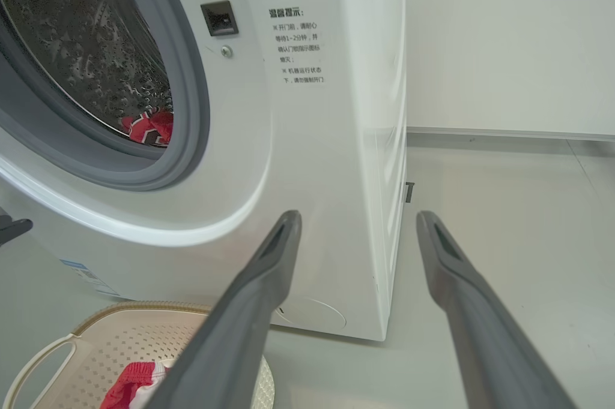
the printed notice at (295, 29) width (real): 3.2 centimetres.
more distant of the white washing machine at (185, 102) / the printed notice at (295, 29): The white washing machine.
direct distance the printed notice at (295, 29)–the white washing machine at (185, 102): 12.2 centimetres.
